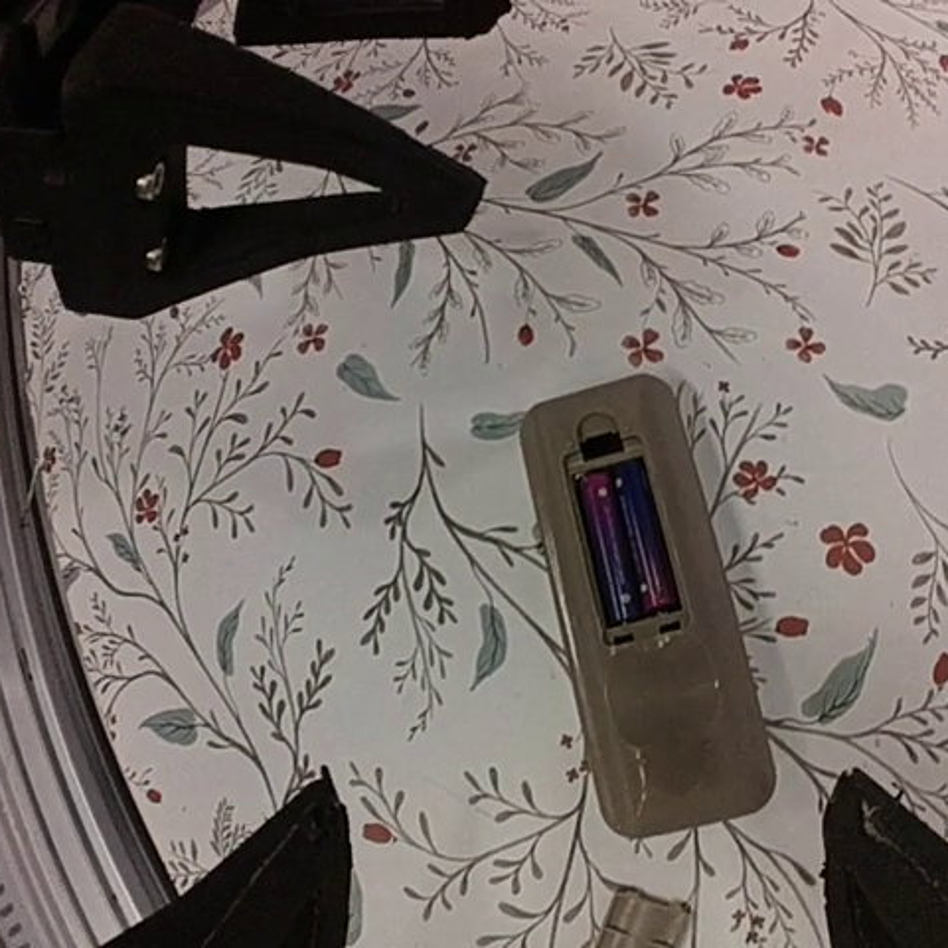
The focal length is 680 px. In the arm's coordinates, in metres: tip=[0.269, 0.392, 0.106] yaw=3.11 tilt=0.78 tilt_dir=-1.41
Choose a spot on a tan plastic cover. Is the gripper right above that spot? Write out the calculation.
Tan plastic cover: at (666, 700)
Going straight down, the gripper lands at: (640, 760)
Gap right in the picture ~ 0.008 m
Gap up in the picture ~ 0.015 m
Picture right, in the arm's axes = (cos(yaw), sin(yaw)) = (cos(3.11), sin(3.11)) = (-1.000, 0.032)
Picture up, in the arm's axes = (-sin(yaw), cos(yaw)) = (-0.032, -1.000)
Move = gap right * picture right + gap up * picture up = 0.008 * (-1.000, 0.032) + 0.015 * (-0.032, -1.000) = (-0.008, -0.015) m
Target = tip + move = (0.269, 0.392) + (-0.008, -0.015) = (0.261, 0.377) m
Length of the move = sqrt((-0.008)**2 + (-0.015)**2) = 0.017 m
Lined up (within 0.02 m)? 0.017 < 0.02, so yes
